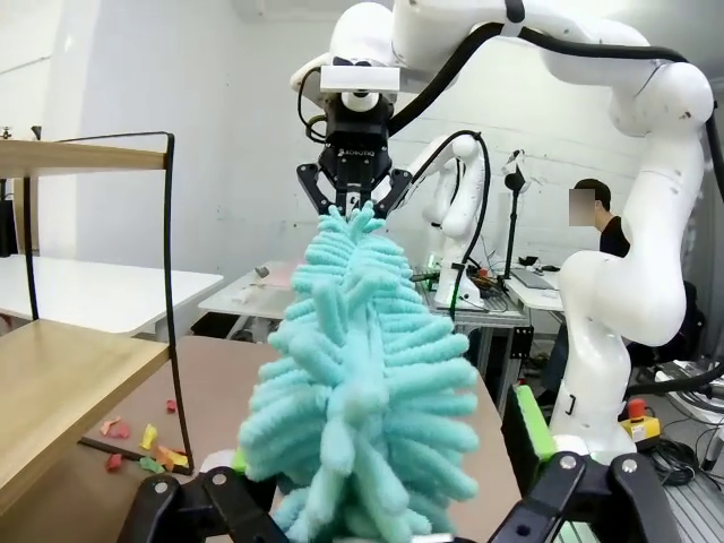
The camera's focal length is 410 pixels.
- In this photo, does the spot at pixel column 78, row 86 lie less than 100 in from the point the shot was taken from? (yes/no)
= yes
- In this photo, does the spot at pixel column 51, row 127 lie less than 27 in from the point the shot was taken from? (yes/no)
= no
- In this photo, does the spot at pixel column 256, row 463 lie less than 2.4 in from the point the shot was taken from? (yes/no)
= no
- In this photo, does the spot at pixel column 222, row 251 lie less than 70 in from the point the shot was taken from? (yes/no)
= no
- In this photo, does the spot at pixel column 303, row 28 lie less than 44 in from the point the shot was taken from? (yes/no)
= no
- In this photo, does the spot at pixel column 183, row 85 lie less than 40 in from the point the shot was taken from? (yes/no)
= no
